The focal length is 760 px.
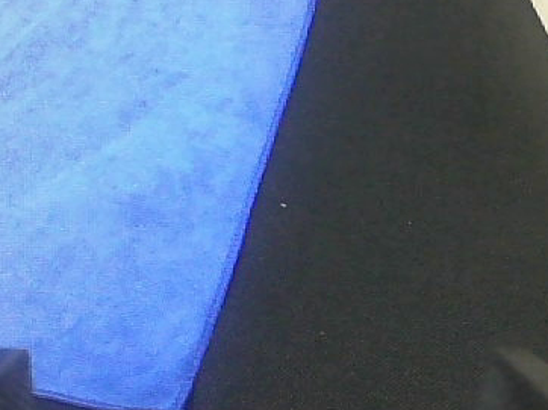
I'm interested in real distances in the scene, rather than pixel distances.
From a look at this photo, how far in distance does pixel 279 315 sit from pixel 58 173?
0.175m

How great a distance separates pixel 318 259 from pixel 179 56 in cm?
21.0

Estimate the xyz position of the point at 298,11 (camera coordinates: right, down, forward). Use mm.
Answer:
(19, -150, 590)

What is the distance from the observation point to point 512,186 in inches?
18.11

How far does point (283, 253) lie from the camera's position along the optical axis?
43.1 cm

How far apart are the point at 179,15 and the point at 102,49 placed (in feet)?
0.224

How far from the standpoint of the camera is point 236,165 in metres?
0.479

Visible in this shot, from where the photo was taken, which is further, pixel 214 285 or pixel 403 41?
pixel 403 41

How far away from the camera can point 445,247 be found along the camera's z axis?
432 millimetres

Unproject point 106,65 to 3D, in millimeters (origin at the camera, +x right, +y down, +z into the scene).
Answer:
(-121, -101, 547)

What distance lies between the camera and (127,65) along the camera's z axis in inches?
21.53

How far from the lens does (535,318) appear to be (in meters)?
0.398

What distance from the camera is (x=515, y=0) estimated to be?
588mm

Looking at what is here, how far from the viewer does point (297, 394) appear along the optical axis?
1.226 feet

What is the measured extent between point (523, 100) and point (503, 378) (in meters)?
0.432

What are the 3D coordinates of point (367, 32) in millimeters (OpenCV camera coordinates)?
(69, -129, 568)

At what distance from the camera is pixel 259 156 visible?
484mm

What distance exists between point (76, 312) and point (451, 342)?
198 mm

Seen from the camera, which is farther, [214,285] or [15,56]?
[15,56]

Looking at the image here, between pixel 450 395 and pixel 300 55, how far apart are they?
0.912 ft

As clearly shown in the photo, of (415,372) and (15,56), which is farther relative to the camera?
(15,56)
